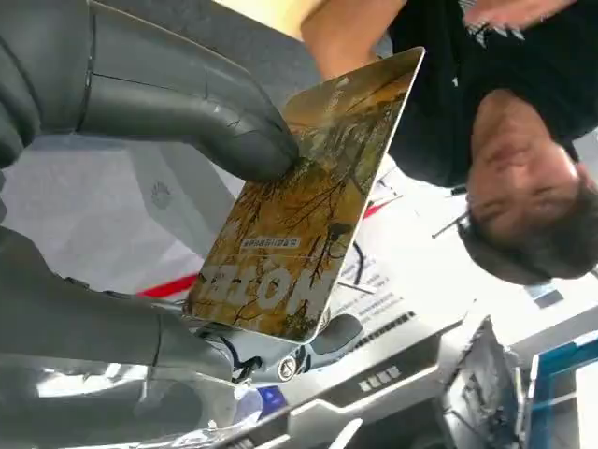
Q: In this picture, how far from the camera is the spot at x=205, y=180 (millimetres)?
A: ~1273 mm
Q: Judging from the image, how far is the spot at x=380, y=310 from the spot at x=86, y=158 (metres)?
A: ~3.753 m
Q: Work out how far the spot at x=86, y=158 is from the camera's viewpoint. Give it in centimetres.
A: ~168.8 cm
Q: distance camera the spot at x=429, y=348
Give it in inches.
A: ~175.4 in
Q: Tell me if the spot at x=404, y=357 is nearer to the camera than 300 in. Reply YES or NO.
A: YES
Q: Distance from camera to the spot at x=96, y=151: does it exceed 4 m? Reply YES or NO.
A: NO
